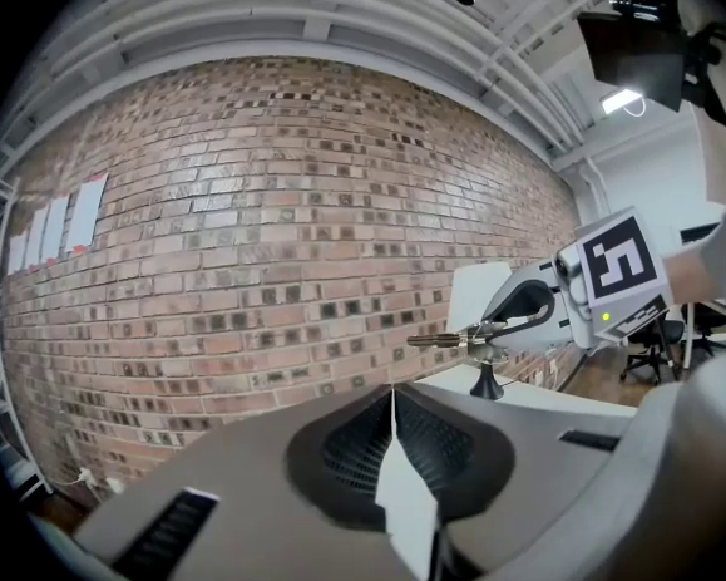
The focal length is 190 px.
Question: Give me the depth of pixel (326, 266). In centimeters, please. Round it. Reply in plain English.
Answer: From where the picture was taken, pixel (326, 266) is about 56 centimeters away.

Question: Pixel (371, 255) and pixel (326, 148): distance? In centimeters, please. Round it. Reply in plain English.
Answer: Between pixel (371, 255) and pixel (326, 148), the distance is 43 centimeters.

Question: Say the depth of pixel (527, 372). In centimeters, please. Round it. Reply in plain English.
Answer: Seen from the camera, pixel (527, 372) lies at a depth of 83 centimeters.

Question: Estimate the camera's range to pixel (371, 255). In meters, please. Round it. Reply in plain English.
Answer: From the lens, pixel (371, 255) is about 0.61 meters away.

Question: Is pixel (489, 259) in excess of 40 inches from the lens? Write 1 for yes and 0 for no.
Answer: 0

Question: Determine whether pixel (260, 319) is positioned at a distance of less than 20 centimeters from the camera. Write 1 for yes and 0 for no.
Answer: 0

